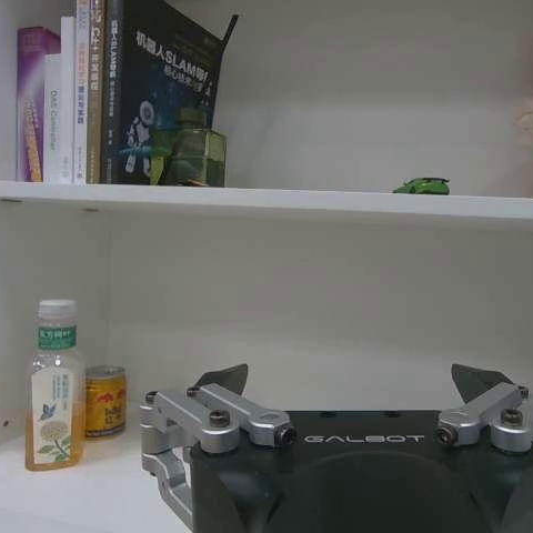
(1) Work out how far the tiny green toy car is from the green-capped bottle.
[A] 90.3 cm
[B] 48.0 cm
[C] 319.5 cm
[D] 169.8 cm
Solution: B
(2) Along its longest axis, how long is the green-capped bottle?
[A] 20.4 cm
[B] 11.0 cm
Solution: A
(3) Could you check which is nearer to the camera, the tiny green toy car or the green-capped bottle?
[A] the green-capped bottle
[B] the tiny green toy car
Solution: B
